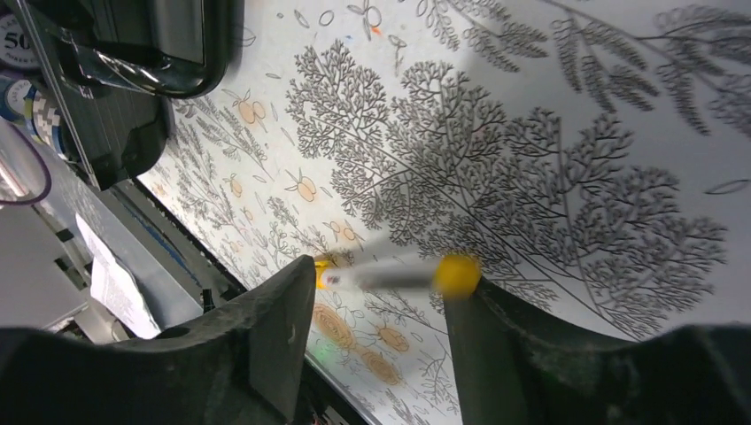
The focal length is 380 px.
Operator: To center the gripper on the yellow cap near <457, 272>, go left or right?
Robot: Right.
